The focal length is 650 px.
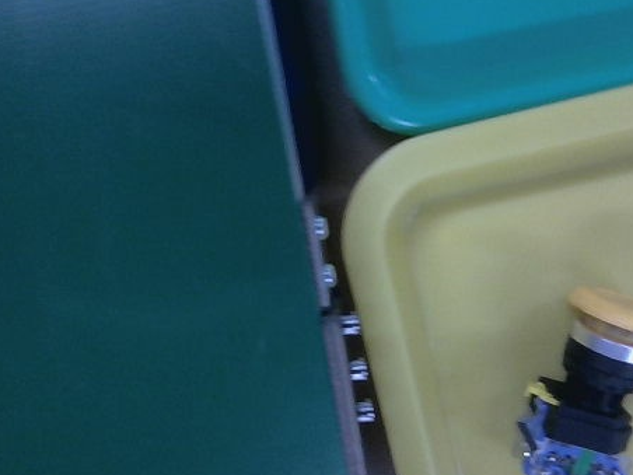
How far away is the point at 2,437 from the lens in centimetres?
20.0

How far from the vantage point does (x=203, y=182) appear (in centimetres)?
18.6

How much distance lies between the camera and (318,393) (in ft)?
0.63

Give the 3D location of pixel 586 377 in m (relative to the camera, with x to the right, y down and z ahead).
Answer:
(0.098, 0.051, 0.232)

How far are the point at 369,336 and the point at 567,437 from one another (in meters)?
0.08

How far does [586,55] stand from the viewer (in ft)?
0.76

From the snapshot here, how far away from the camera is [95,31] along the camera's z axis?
182mm

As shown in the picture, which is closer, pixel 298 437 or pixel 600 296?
pixel 298 437

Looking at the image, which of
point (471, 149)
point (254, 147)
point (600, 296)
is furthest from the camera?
point (600, 296)

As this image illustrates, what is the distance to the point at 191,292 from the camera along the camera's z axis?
191 mm

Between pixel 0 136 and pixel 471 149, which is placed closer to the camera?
pixel 0 136

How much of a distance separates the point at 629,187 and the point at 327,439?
0.15 meters

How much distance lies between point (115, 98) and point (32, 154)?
29mm

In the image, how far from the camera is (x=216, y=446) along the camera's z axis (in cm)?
19.7

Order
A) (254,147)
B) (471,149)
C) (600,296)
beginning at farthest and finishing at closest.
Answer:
(600,296), (471,149), (254,147)

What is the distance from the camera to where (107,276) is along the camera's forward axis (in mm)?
192

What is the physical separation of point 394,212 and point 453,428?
0.10 m

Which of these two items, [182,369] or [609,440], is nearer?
[182,369]

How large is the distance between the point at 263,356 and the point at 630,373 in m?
0.13

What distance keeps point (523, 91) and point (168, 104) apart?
0.389 ft

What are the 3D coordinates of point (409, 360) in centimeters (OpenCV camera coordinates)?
(3.4, 4.4, 23.2)

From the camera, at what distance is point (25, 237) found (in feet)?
0.63

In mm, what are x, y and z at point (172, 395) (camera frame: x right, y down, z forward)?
(-43, 48, 196)
